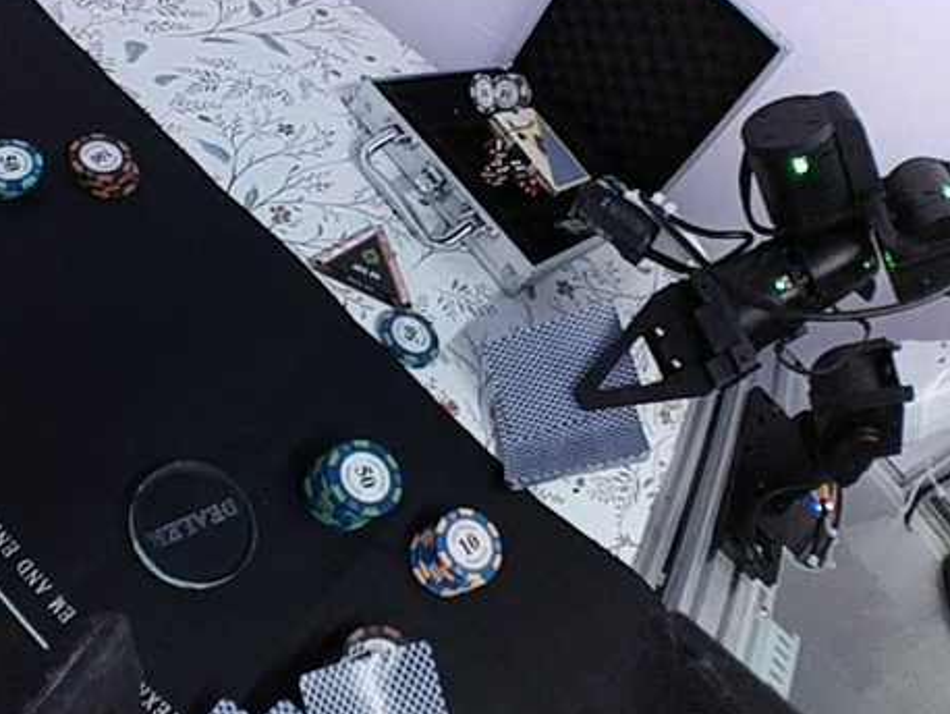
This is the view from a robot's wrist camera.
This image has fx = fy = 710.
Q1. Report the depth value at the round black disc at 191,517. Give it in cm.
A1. It's about 30.6 cm away.

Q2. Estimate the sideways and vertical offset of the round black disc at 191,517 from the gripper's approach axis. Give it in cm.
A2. It's 8.8 cm left and 13.6 cm down.

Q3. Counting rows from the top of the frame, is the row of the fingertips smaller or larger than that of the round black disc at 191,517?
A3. The row number is larger for the fingertips.

